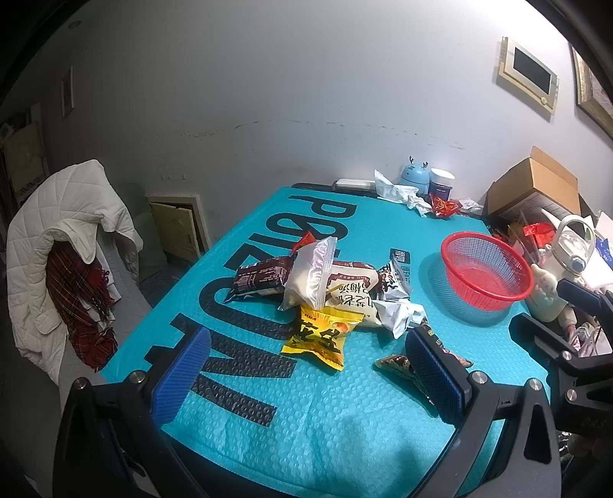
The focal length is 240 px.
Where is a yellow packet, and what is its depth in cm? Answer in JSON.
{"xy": [324, 329], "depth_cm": 24.2}
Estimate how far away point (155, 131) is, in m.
0.760
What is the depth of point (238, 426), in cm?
18.1
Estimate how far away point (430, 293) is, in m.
0.329
